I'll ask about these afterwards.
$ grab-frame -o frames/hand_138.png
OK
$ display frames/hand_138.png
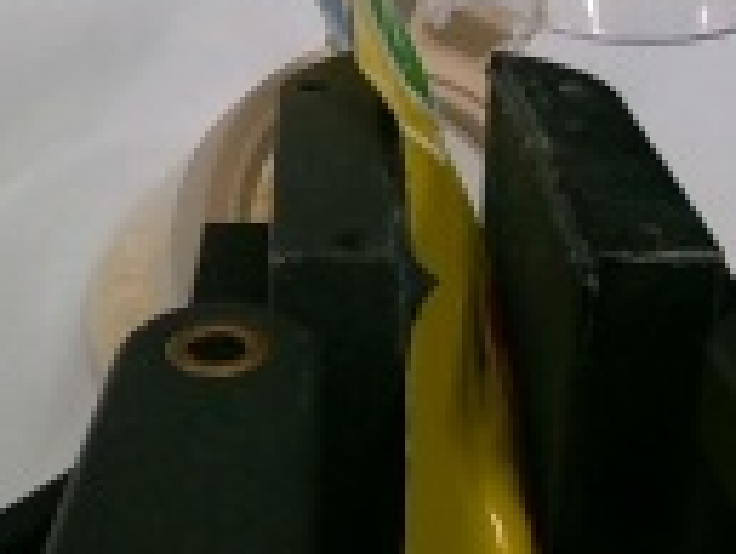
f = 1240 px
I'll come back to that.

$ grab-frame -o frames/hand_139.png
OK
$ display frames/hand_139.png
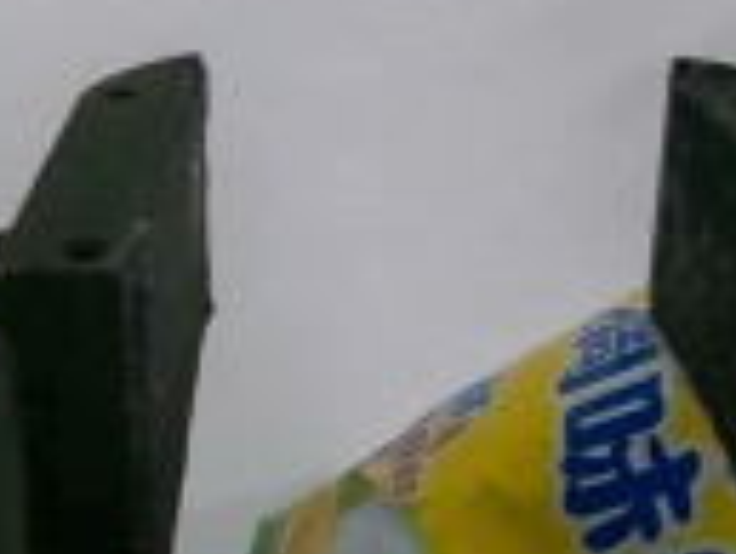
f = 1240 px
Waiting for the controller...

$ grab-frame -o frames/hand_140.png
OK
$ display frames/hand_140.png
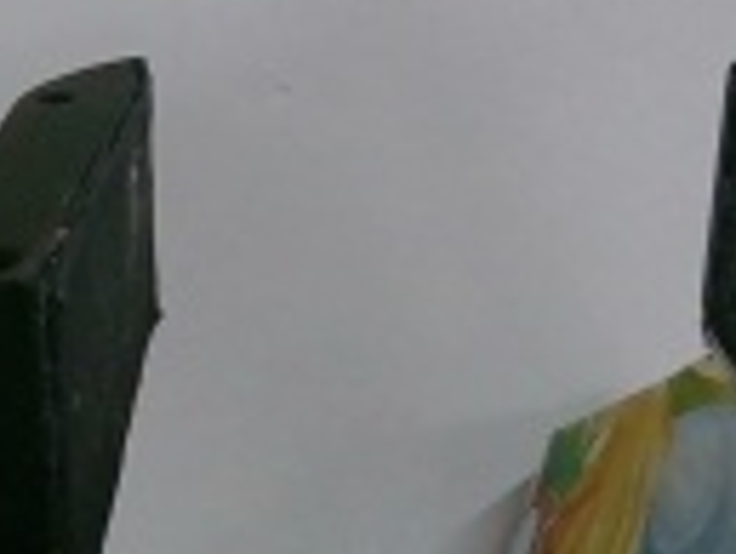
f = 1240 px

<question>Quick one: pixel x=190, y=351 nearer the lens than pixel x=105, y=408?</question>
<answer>no</answer>
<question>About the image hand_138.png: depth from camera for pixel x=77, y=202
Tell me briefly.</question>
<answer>Relative to the camera, pixel x=77, y=202 sits at a depth of 29.8 centimetres.</answer>
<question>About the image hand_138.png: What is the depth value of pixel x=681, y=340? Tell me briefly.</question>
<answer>Pixel x=681, y=340 sits 8.4 centimetres from the camera.</answer>
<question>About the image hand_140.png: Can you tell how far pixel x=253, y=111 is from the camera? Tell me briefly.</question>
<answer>Pixel x=253, y=111 has a depth from the camera of 26.0 centimetres.</answer>
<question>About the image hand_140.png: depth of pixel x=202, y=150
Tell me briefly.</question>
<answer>Pixel x=202, y=150 appears at a camera distance of 25.0 centimetres.</answer>
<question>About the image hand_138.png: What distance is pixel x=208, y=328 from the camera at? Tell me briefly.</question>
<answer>The distance from the camera to pixel x=208, y=328 is 7.9 centimetres.</answer>
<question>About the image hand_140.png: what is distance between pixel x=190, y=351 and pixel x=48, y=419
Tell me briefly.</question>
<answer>The distance separating pixel x=190, y=351 and pixel x=48, y=419 is roughly 15.4 centimetres.</answer>
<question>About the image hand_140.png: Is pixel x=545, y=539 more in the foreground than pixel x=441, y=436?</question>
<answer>yes</answer>
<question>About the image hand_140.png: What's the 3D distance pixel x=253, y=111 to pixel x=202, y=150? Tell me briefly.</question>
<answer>distance from pixel x=253, y=111 to pixel x=202, y=150 is roughly 1.7 centimetres</answer>
